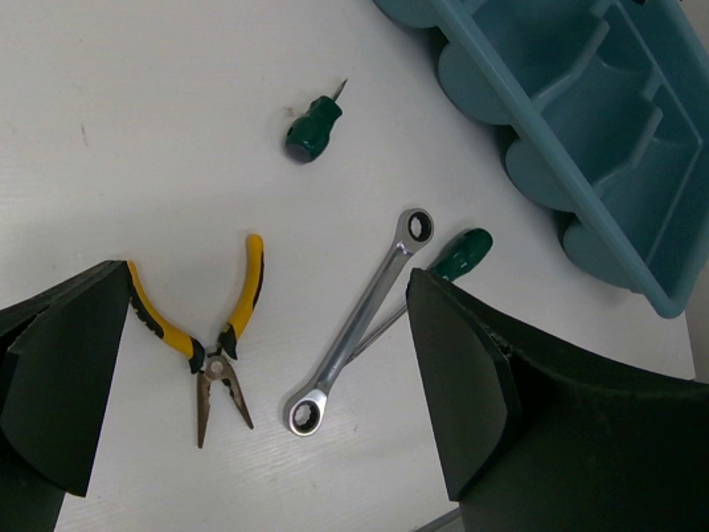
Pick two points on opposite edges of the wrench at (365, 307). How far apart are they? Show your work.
Physical size ≈ 23.1 cm
Edges: (292, 432), (423, 211)
Apparent size = √((423 − 292)² + (432 − 211)²) = 257 px
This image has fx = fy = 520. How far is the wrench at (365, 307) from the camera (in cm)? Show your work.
Depth = focal length × physical size / apparent size = 520 × 23.1 / 257 = 46.7 cm
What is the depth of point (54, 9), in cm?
36.5
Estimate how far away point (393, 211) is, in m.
0.486
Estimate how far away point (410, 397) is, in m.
0.478
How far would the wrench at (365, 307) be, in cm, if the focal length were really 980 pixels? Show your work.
Depth = focal length × physical size / apparent size = 980 × 23.1 / 257 = 88.1 cm
